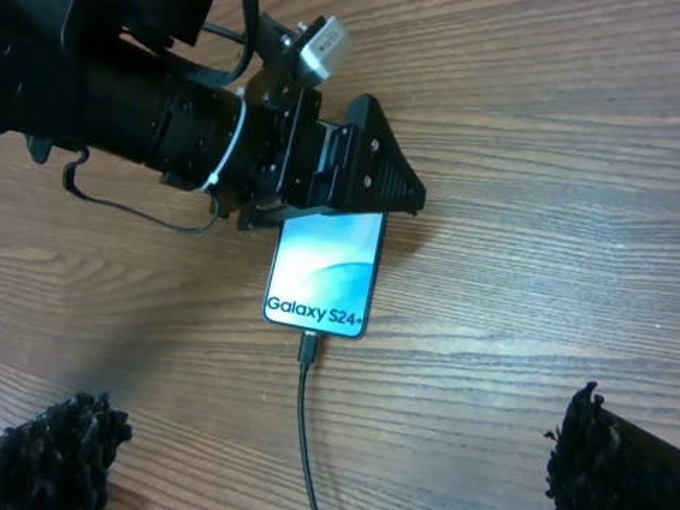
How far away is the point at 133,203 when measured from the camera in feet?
1.485

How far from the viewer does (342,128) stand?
245mm

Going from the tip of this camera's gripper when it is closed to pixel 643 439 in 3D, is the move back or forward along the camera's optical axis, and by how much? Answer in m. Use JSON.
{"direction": "back", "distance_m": 0.022}

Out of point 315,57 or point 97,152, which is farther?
point 97,152

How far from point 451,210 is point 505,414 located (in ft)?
0.478

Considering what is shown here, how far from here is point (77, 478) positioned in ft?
0.270

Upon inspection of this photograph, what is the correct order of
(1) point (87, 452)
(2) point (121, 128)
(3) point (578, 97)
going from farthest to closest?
(3) point (578, 97) > (2) point (121, 128) > (1) point (87, 452)

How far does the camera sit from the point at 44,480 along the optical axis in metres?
0.073

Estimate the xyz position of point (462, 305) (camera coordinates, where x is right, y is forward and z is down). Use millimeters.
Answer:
(86, 323, 35)

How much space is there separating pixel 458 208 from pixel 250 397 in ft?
0.712

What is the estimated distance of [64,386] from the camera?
43.0 centimetres

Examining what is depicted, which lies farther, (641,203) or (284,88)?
(641,203)

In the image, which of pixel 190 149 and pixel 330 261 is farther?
pixel 330 261

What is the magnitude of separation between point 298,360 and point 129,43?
9.26 inches

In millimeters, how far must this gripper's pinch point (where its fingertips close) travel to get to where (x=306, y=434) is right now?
265

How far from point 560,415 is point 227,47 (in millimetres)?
435

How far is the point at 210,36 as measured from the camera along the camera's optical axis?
0.472 m

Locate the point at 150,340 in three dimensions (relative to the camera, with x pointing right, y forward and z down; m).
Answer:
(-0.168, 0.408, 0.076)

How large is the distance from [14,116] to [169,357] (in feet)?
0.862

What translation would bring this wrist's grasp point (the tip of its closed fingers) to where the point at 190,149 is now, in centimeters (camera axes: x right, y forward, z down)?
(-7.6, 13.9, -8.8)

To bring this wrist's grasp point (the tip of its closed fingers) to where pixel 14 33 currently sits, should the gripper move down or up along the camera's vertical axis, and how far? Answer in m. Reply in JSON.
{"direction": "up", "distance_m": 0.115}

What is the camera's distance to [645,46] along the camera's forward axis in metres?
0.322

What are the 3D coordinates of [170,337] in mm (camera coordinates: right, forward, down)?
(-148, 401, 72)

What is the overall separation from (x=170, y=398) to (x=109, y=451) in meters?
0.320

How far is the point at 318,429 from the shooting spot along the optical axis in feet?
1.110

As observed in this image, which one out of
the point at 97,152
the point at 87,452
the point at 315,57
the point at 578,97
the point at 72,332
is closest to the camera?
the point at 87,452

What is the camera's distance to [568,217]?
31.3cm
